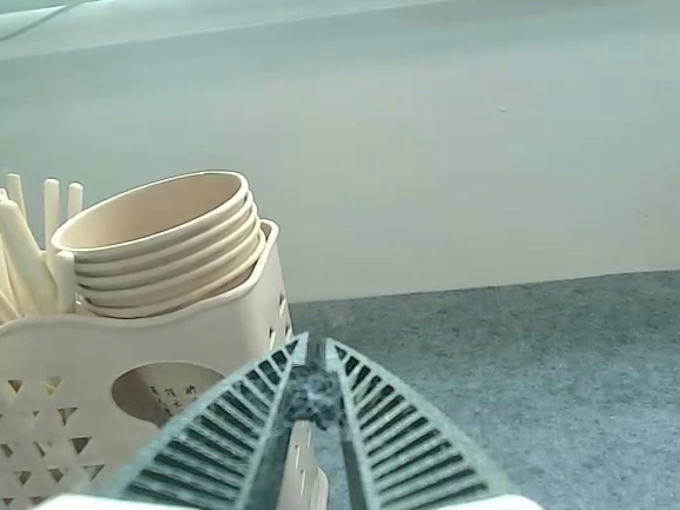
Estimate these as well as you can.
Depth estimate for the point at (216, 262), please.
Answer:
It's 19.0 cm away.
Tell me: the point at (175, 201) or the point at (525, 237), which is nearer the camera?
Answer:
The point at (175, 201) is closest.
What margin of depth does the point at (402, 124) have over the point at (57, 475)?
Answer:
By about 19.4 cm.
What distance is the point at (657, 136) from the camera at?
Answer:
41.1 cm, roughly.
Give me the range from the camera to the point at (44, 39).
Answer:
Approximately 39.3 cm.
